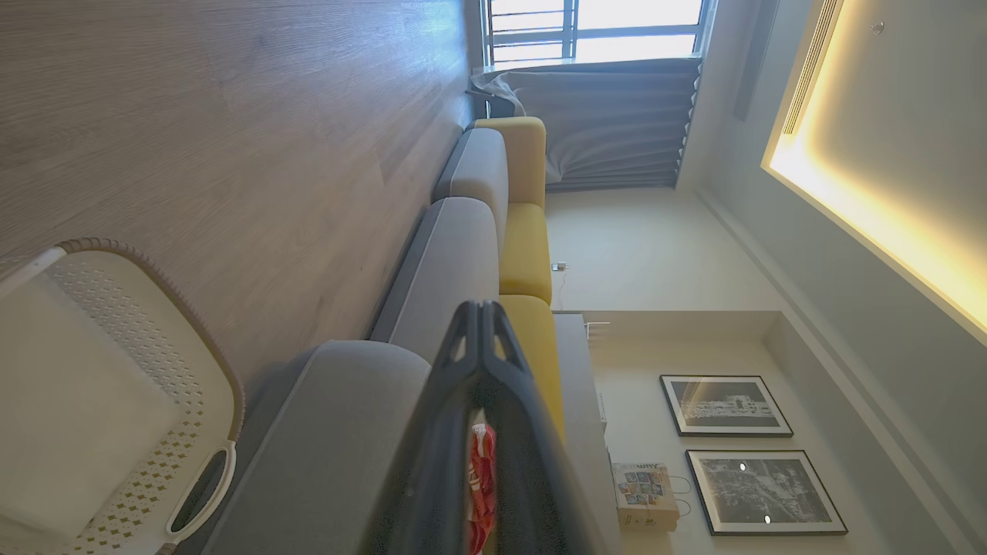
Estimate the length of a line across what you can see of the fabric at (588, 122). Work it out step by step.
Actual span ≈ 123.7 cm
Edge pixels: (586, 65), (591, 188)
Span in the image = sqrt((591 - 586)^2 + (188 - 65)^2) = 123 px
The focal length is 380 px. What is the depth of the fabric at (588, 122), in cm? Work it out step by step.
Depth = focal length * actual span / span in the image = 380 * 123.7 / 123 = 382.2 cm
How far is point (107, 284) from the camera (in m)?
0.33
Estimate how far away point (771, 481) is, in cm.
181.5
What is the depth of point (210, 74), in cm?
57.5
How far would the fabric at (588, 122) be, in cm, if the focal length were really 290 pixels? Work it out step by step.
Depth = focal length * actual span / span in the image = 290 * 123.7 / 123 = 291.7 cm
